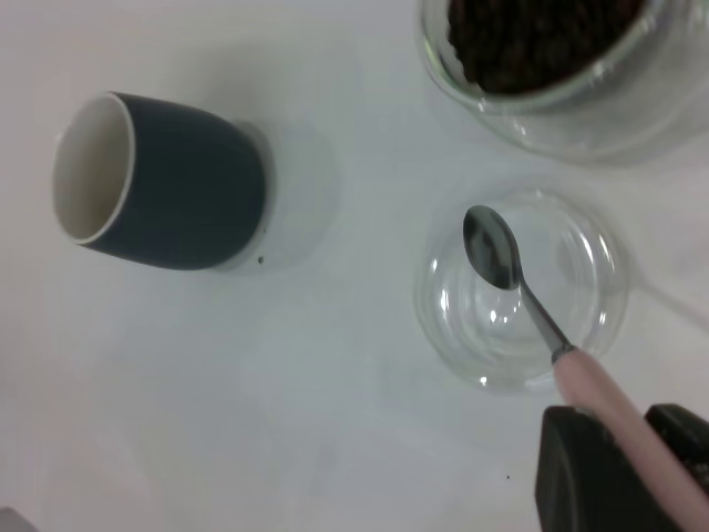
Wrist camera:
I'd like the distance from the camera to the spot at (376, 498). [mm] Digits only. 321
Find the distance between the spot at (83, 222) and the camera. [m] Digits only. 0.359
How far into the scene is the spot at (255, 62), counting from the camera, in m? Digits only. 0.411
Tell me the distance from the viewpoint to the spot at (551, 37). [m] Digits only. 0.219
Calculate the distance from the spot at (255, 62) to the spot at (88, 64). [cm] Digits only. 20.3
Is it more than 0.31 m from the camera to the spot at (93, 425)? yes
